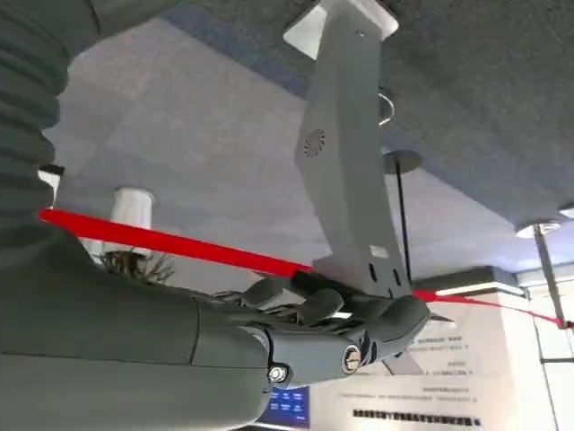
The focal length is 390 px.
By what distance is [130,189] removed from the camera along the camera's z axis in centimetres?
261.8

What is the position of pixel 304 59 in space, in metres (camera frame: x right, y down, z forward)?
(0.071, -0.614, 1.529)

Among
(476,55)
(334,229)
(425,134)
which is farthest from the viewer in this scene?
(425,134)

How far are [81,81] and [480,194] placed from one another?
8.302 ft

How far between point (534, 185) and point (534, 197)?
270 millimetres

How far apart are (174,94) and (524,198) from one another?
2.541 metres

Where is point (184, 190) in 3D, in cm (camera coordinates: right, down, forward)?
(-69.0, -16.6, 267.9)

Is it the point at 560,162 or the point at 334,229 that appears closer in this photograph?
the point at 334,229

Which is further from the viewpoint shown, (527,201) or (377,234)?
(527,201)

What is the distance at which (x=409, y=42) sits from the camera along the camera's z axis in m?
1.442

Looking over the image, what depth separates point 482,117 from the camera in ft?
6.123

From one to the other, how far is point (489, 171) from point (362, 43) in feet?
5.149

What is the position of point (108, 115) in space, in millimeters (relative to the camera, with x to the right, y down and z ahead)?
(-841, -472, 1882)

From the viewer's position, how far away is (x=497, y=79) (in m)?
1.613

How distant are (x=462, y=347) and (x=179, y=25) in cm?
467.5

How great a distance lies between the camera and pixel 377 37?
4.327 feet

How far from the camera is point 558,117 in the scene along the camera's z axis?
1855 mm

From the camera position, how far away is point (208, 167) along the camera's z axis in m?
2.372

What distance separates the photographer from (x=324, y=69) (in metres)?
1.197

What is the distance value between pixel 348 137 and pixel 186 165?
147.5 cm

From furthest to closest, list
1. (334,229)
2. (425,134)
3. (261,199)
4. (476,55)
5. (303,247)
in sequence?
(303,247)
(261,199)
(425,134)
(476,55)
(334,229)

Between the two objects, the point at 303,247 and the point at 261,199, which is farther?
the point at 303,247

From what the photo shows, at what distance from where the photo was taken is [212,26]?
1.386 metres
